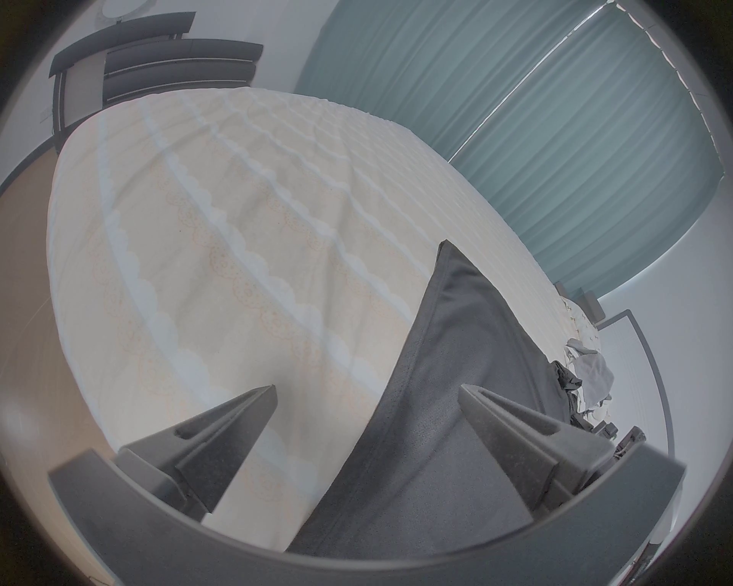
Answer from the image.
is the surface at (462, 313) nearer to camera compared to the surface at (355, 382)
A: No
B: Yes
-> A
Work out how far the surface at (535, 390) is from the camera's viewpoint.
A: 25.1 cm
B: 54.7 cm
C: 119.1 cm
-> A
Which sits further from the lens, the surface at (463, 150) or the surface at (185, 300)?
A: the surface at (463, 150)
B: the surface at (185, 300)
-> A
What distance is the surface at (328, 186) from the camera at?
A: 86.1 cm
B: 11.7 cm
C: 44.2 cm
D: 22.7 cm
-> D
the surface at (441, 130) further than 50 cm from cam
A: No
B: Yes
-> B
